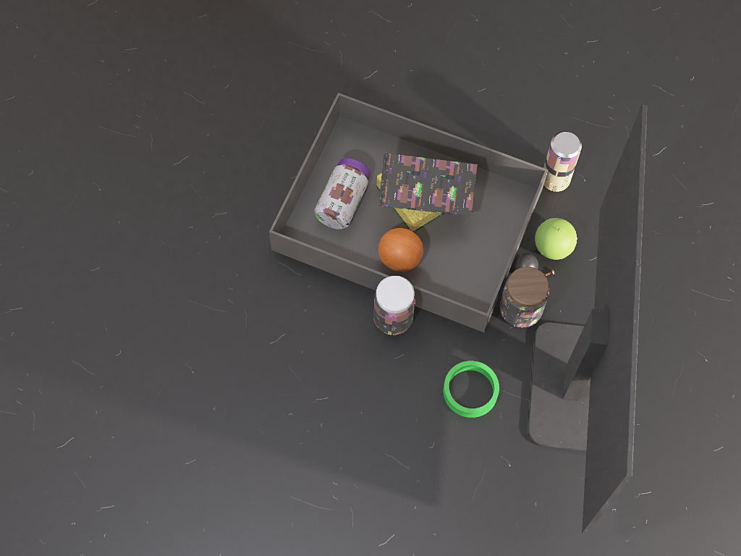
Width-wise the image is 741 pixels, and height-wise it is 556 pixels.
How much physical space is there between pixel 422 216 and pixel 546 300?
270 mm

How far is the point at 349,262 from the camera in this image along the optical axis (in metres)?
2.179

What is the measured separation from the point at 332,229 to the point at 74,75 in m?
0.578

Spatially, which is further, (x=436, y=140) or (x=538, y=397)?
(x=436, y=140)

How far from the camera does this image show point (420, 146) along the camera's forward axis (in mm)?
2352

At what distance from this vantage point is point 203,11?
2.464 metres

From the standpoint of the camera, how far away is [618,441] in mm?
1726

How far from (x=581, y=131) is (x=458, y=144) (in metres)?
0.248

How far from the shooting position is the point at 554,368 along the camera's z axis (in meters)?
2.178

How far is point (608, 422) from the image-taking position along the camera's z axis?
182.7cm

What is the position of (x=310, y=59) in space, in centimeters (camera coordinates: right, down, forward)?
(-11.4, -41.2, 242.6)

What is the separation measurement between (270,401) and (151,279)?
0.307m

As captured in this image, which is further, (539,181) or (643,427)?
(539,181)

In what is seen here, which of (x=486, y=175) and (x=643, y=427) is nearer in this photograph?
(x=643, y=427)

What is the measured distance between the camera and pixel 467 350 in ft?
7.213

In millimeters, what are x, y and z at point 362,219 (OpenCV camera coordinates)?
(-15, -104, 2291)

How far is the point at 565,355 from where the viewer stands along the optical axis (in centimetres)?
218.7
